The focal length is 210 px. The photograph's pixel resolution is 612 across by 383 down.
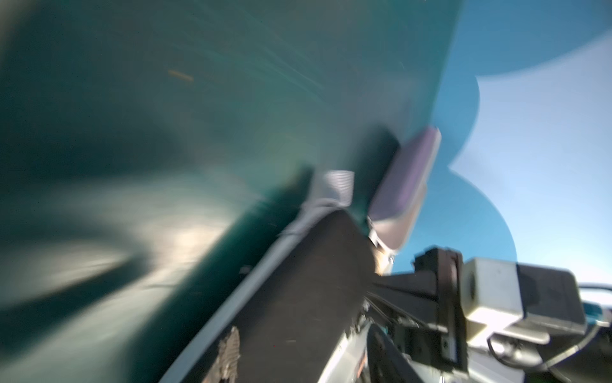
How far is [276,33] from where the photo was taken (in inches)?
4.23

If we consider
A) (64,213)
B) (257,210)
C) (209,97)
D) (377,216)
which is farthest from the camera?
(377,216)

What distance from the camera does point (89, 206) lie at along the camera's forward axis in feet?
0.236

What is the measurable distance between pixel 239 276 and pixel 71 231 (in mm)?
88

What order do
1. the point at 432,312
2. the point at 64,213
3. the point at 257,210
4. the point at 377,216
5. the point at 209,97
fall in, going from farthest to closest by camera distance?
the point at 377,216 → the point at 432,312 → the point at 257,210 → the point at 209,97 → the point at 64,213

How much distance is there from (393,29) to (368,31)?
0.057 metres

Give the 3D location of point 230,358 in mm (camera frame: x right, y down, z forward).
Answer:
(-28, 56, 82)

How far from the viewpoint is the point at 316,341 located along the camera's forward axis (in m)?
0.156

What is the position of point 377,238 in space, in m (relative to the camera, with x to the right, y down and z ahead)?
(0.120, 0.056, 0.342)

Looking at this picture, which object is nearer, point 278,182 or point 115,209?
point 115,209

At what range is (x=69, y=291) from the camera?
0.074 metres

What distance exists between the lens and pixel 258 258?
0.151 meters

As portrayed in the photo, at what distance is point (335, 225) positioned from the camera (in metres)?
0.173

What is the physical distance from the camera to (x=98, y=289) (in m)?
0.081

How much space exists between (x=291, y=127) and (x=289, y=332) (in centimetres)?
12.4

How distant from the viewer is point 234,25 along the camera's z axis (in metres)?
0.090

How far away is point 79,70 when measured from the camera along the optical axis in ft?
0.200

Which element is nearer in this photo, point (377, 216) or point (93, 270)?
point (93, 270)

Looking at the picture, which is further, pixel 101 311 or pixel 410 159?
pixel 410 159

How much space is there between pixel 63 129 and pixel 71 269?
44 mm

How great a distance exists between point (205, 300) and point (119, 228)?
65 mm

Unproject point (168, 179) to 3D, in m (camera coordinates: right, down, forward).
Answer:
(-0.056, -0.009, 0.089)

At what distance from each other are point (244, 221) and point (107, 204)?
0.065 metres
